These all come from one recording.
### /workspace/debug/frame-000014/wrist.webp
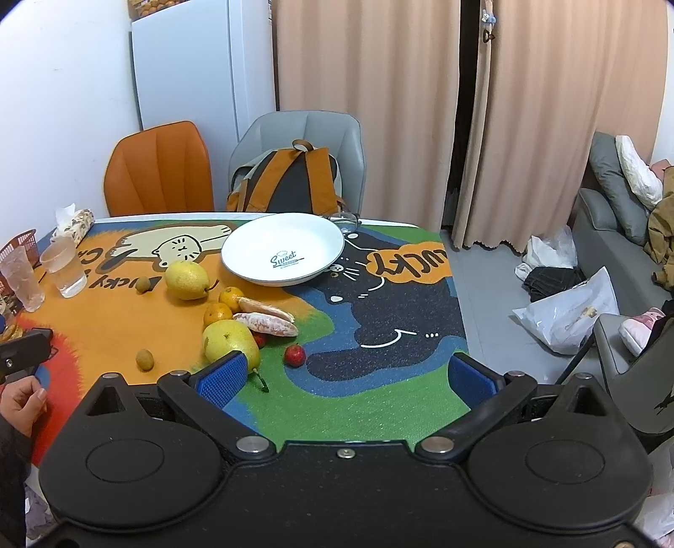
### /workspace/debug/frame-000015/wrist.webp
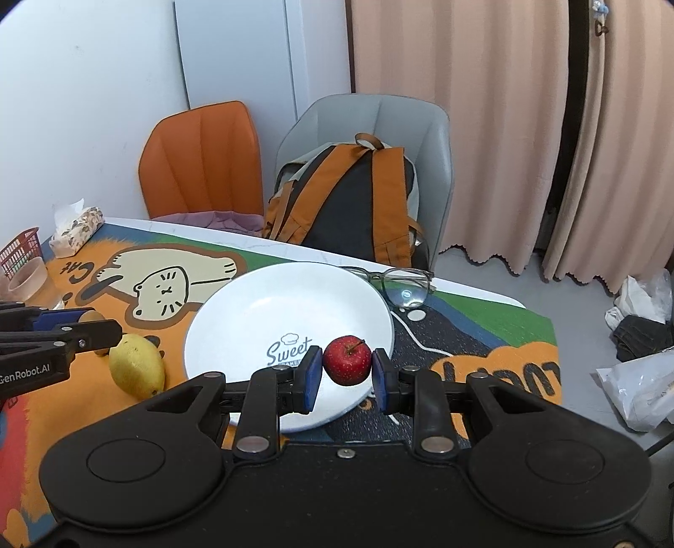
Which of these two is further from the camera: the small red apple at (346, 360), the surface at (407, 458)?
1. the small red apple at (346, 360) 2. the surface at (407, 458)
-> 1. the small red apple at (346, 360)
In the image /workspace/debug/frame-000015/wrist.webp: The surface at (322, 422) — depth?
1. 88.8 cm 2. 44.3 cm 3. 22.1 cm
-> 3. 22.1 cm
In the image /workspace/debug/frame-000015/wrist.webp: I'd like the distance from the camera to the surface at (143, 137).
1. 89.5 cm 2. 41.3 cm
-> 1. 89.5 cm
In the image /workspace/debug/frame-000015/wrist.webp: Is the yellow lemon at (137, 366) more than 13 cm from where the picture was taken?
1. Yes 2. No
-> 1. Yes
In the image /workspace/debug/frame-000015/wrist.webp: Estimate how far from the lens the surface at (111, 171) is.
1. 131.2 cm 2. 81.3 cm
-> 2. 81.3 cm
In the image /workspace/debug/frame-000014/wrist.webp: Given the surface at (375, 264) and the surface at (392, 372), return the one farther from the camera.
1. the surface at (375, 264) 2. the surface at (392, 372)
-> 1. the surface at (375, 264)
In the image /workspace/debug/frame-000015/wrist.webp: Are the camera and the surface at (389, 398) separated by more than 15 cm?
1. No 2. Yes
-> 1. No
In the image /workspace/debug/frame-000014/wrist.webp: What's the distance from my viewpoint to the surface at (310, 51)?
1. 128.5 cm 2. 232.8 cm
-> 1. 128.5 cm
